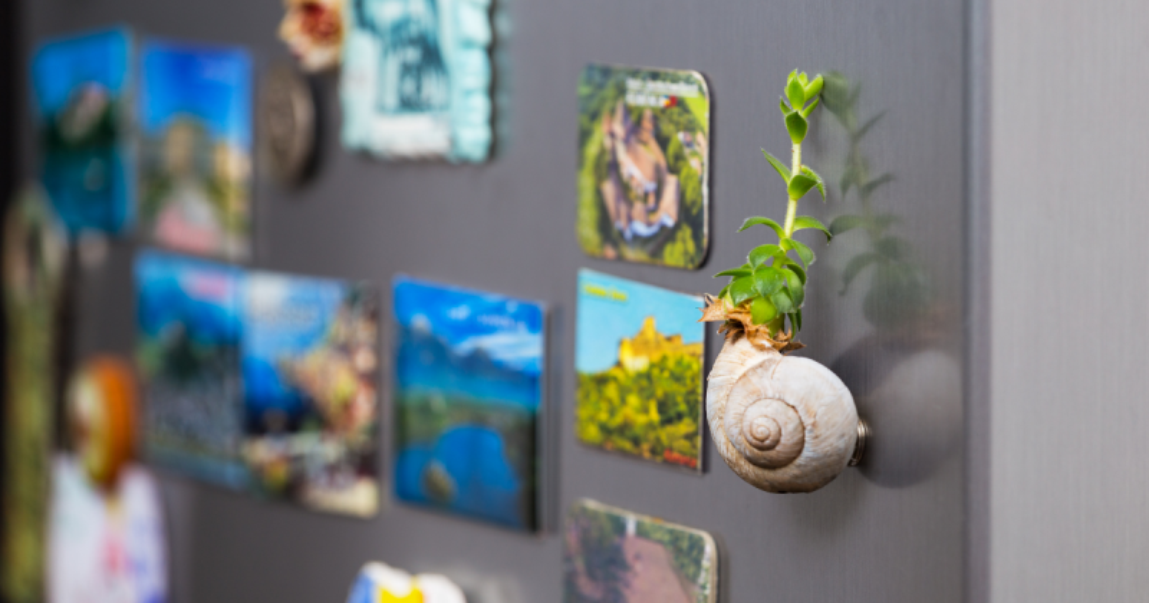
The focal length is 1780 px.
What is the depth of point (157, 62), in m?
0.67
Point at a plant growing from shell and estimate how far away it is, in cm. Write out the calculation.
Pixel: (763, 326)
Endpoints: (777, 490), (794, 71)
Size in the image = sqrt((794 - 777)^2 + (490 - 71)^2) = 419 px
True size: about 10.2 cm
Distance from the camera = focal length * true size / size in the image = 1780 * 10.2 / 419 = 43.3 cm
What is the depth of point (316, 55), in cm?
58.6
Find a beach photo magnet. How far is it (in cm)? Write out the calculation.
Pixel: (468, 401)
Endpoints: (454, 289), (483, 519)
Size in the image = sqrt((483 - 454)^2 + (519 - 289)^2) = 232 px
True size: about 7.1 cm
Distance from the camera = focal length * true size / size in the image = 1780 * 7.1 / 232 = 54.5 cm
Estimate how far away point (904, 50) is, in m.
0.44
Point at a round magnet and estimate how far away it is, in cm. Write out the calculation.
Pixel: (287, 124)
Endpoints: (285, 63), (290, 184)
Size in the image = sqrt((290 - 285)^2 + (184 - 63)^2) = 121 px
True size: about 4.1 cm
Distance from the camera = focal length * true size / size in the image = 1780 * 4.1 / 121 = 60.3 cm
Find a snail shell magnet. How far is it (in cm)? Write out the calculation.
Pixel: (780, 418)
Endpoints: (714, 363), (840, 470)
Size in the image = sqrt((840 - 714)^2 + (470 - 363)^2) = 165 px
True size: about 4.0 cm
Distance from the camera = focal length * true size / size in the image = 1780 * 4.0 / 165 = 43.2 cm
